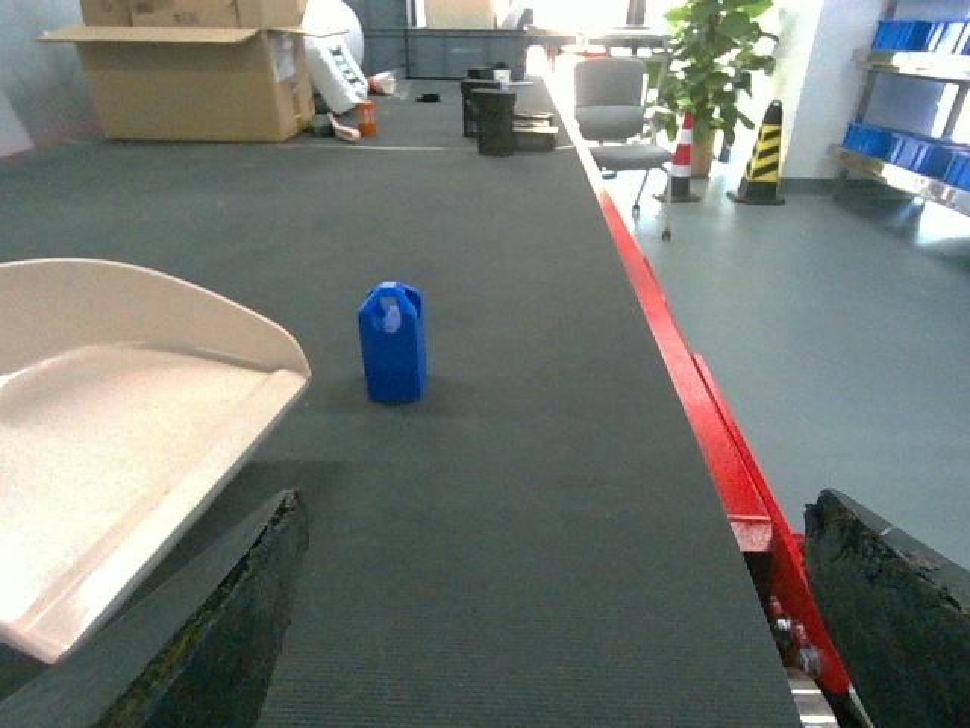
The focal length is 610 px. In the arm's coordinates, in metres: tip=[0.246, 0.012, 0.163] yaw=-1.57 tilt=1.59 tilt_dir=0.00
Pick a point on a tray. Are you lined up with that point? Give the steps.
Tray: at (123, 440)
Going straight down, the gripper lands: below the image
Gap right in the image ~ -0.226 m
Gap up in the image ~ 0.206 m
Image right, in the arm's axes = (cos(yaw), sin(yaw)) = (cos(-1.57), sin(-1.57)) = (0.001, -1.000)
Image up, in the arm's axes = (-sin(yaw), cos(yaw)) = (1.000, 0.001)
Move = gap right * image right + gap up * image up = -0.226 * (0.001, -1.000) + 0.206 * (1.000, 0.001) = (0.206, 0.226) m
Goal = tip + move = (0.246, 0.012) + (0.206, 0.226) = (0.452, 0.238) m
Distance to move = sqrt(0.206**2 + 0.226**2) = 0.306 m
Lined up (within 0.02 m)? 0.306 >= 0.02, so no
